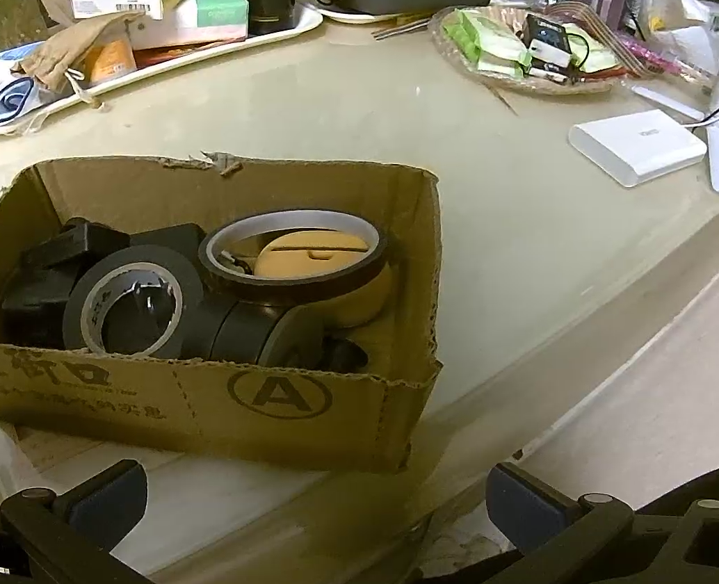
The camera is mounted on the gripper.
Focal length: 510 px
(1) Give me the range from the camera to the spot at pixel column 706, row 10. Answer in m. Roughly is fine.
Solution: Roughly 0.60 m
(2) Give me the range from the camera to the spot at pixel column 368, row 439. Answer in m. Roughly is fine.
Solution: Roughly 0.20 m
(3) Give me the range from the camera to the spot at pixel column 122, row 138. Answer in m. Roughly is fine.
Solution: Roughly 0.42 m
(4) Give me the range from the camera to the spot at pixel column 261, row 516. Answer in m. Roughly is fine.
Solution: Roughly 0.22 m
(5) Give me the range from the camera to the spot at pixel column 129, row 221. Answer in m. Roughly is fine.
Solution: Roughly 0.29 m
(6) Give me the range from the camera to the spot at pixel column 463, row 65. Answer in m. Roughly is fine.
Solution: Roughly 0.51 m
